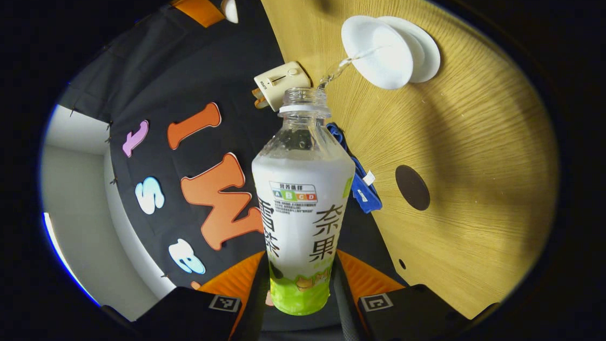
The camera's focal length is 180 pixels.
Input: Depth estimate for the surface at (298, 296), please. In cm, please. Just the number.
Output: 9.9
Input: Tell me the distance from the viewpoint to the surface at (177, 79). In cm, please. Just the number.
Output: 52.5
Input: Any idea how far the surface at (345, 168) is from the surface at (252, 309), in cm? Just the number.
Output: 9.4
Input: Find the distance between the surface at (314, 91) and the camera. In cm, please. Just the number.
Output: 8.9
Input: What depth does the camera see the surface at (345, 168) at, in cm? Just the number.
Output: 8.1
